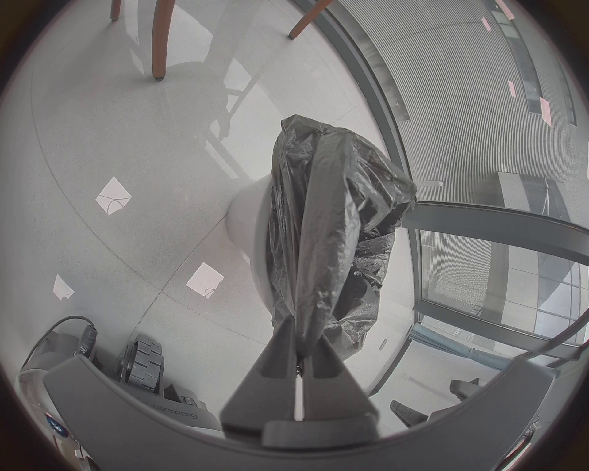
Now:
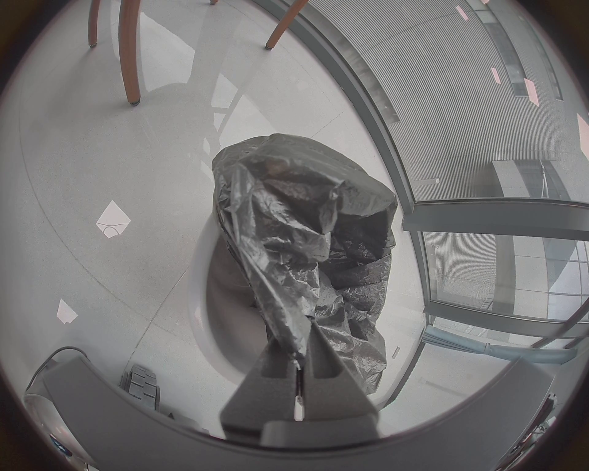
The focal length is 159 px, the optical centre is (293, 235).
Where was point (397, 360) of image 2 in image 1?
[384, 352]
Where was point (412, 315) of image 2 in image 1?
[402, 312]
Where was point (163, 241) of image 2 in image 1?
[177, 214]
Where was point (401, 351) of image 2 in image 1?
[388, 344]
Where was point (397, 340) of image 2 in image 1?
[385, 333]
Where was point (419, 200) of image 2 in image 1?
[420, 199]
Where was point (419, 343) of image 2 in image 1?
[406, 340]
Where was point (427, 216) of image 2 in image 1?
[426, 215]
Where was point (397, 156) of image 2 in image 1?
[404, 155]
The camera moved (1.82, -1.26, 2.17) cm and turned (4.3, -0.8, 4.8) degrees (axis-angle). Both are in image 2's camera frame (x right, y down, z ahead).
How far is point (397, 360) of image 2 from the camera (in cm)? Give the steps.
Match in image 1: (384, 352)
Lens distortion: too large to triangulate
Depth by eye ≈ 111.3 cm
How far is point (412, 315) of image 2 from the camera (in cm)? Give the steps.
Match in image 1: (402, 312)
Lens distortion: too large to triangulate
Depth by eye ≈ 114.8 cm
